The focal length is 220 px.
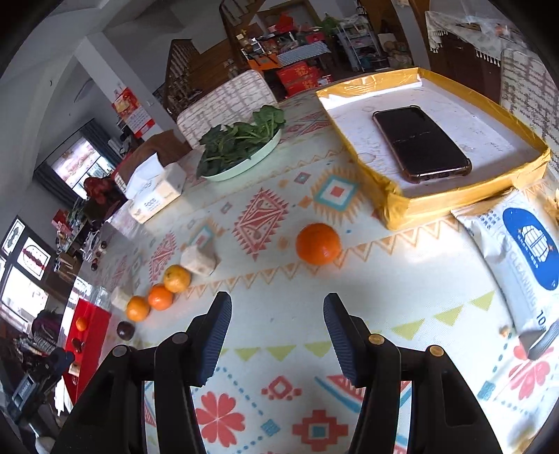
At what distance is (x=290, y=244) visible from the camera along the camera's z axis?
20.4cm

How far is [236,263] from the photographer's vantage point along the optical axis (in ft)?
0.733

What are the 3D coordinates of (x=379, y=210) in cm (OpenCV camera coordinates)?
(8.7, -2.6, 16.6)

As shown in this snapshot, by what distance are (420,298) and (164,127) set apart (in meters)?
2.967

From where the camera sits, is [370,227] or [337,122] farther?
[337,122]

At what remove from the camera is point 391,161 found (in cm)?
19.7

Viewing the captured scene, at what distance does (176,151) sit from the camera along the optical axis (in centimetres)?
84.2

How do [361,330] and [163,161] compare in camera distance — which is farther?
[163,161]

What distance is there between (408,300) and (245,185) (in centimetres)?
26.1

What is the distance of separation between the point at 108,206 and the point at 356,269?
4139 mm

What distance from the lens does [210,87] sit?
293.5 centimetres

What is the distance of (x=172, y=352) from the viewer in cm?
6.4

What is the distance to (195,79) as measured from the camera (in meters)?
3.001

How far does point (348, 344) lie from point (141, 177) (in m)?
0.504

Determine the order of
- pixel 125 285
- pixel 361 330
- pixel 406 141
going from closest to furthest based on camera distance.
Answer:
1. pixel 361 330
2. pixel 406 141
3. pixel 125 285

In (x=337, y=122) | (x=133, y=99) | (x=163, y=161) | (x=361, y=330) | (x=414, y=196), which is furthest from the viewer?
(x=133, y=99)

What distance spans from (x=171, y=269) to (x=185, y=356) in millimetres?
180

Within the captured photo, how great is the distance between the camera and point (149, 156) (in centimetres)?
83.0

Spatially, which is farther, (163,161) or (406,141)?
(163,161)

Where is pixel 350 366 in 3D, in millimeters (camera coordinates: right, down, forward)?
(28, 47, 67)

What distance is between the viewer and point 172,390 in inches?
1.86

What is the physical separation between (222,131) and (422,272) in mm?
369

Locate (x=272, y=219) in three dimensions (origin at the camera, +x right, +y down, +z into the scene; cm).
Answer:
(-0.4, -2.4, 23.7)
